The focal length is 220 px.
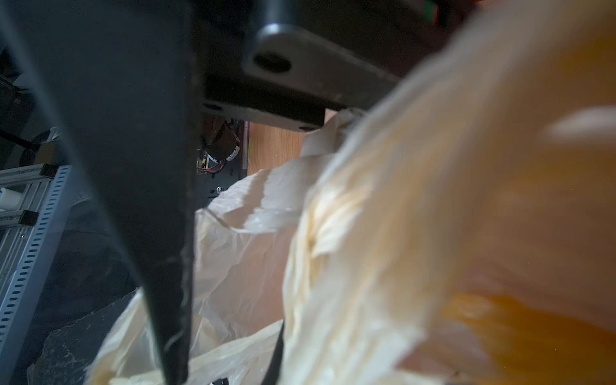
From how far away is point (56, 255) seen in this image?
0.451m

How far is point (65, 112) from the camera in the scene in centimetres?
3.6

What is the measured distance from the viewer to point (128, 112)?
0.040 meters

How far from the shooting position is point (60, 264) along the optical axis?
441mm

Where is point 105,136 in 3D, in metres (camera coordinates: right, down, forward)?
(-0.036, -0.009, 0.039)

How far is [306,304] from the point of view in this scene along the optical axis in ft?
0.208

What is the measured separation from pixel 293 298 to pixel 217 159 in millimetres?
414

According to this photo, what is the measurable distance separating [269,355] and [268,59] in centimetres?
16.3

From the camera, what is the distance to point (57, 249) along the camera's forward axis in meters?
0.456

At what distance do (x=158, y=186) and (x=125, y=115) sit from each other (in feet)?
0.044

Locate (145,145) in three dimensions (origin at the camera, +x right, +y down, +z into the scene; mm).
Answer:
(-30, -8, 42)

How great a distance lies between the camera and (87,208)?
1.582 ft

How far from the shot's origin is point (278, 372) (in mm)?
61

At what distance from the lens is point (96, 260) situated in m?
0.431

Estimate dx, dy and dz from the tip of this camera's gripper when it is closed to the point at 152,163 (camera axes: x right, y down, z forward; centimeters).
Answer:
(-3.1, -5.5, -5.2)

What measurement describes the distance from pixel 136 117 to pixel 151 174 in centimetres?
1.0

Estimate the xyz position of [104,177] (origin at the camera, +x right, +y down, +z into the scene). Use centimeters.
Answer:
(-3.8, -0.2, 4.1)

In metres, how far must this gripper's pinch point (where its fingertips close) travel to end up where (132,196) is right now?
0.079
